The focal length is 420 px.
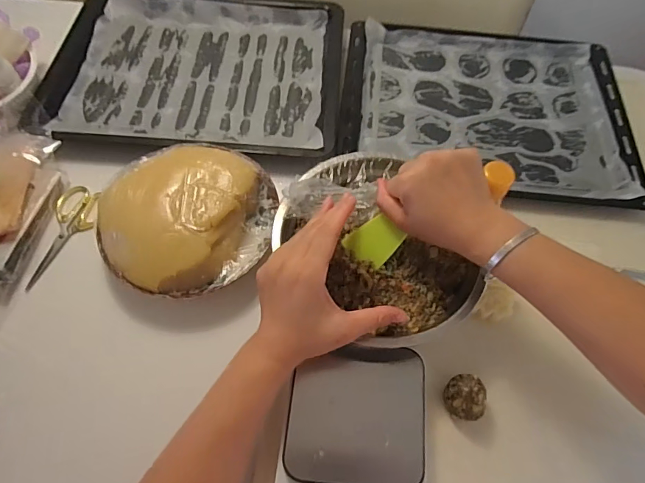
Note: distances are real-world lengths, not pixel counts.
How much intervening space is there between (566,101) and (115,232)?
0.621 meters

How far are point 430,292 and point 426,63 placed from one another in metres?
0.398

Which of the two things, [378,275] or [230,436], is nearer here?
[230,436]

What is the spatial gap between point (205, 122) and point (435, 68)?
352 millimetres

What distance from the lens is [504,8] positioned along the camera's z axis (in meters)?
0.746

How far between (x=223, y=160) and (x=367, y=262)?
202 mm

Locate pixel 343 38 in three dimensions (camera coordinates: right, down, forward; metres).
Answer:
(0.032, -0.303, 0.624)

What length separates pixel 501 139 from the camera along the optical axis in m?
0.566

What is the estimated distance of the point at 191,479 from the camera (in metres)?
0.320

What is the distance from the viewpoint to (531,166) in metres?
0.545

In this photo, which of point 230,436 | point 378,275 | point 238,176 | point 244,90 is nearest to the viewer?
point 230,436

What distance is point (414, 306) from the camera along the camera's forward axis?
0.405m

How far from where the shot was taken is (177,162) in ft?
1.537

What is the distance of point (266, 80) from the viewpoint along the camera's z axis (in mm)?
611

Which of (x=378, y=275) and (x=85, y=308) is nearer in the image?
(x=378, y=275)

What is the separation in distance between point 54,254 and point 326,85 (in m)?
0.394

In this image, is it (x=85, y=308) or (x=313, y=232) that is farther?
(x=85, y=308)

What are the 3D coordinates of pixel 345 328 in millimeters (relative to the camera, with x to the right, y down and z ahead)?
(20, 73, 351)

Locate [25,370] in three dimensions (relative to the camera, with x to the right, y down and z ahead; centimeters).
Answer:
(-31.2, 13.7, 45.3)

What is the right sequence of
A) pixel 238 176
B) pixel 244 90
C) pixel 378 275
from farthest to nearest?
1. pixel 244 90
2. pixel 238 176
3. pixel 378 275

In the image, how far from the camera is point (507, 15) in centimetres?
75.0

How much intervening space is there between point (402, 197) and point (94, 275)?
14.69 inches

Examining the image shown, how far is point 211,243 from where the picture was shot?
1.424ft
